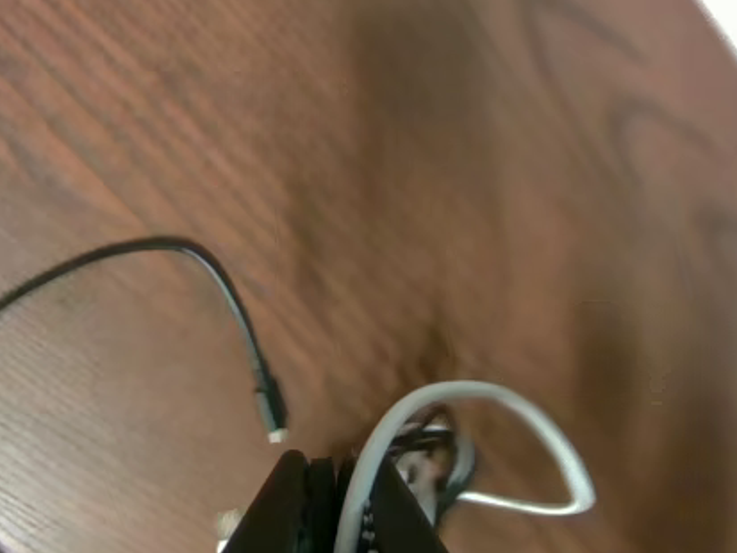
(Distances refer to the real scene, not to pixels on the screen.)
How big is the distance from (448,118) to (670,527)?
310mm

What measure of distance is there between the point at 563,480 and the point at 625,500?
0.055 meters

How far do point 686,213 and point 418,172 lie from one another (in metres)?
0.200

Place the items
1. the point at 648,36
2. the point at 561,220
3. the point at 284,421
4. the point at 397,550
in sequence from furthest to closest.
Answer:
1. the point at 648,36
2. the point at 561,220
3. the point at 284,421
4. the point at 397,550

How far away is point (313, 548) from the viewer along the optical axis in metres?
0.076

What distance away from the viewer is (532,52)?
13.16 inches

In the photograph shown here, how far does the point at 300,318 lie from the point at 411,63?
0.472ft

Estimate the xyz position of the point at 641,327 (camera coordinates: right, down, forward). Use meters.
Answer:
(0.173, 0.032, 0.377)

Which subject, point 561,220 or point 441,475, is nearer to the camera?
point 441,475

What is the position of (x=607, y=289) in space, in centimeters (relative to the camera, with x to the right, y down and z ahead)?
(14.6, 0.8, 36.4)

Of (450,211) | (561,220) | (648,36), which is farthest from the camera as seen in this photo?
(648,36)

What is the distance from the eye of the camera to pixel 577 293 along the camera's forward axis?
1.162ft

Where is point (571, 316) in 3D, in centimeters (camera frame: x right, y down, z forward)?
(12.1, 2.4, 35.4)

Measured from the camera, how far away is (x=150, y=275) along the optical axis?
0.254m

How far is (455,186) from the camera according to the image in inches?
12.46

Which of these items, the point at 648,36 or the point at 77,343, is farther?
the point at 648,36

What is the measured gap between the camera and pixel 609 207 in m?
0.362

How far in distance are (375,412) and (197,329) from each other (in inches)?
4.04

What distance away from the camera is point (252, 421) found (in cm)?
27.6

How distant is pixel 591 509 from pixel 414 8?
31.3 cm

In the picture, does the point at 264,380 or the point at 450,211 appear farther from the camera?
the point at 450,211

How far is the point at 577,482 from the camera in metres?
0.358

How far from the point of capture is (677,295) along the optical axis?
15.31 inches
